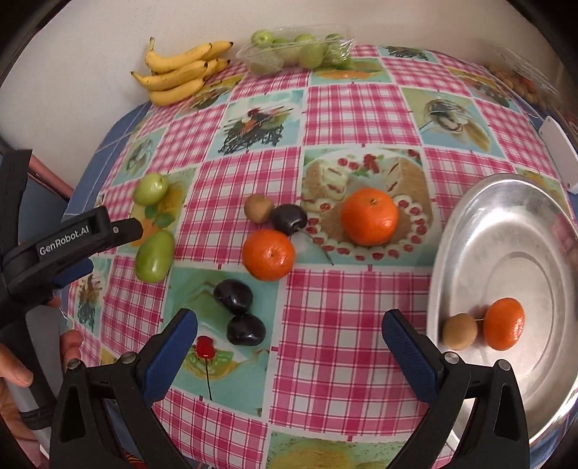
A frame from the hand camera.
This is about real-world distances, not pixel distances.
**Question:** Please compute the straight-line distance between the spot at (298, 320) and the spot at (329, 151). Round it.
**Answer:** Roughly 15 centimeters.

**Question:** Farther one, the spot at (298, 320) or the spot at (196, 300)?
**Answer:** I think the spot at (196, 300).

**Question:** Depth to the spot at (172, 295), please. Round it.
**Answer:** Depth: 18 centimeters.

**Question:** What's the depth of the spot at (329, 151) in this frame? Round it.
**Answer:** Depth: 19 centimeters.

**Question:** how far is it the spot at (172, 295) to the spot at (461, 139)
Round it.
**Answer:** That's roughly 34 centimeters.

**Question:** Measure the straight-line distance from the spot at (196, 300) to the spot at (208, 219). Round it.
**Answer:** The distance is about 8 centimeters.

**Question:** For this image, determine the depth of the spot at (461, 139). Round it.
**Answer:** Approximately 16 centimeters.

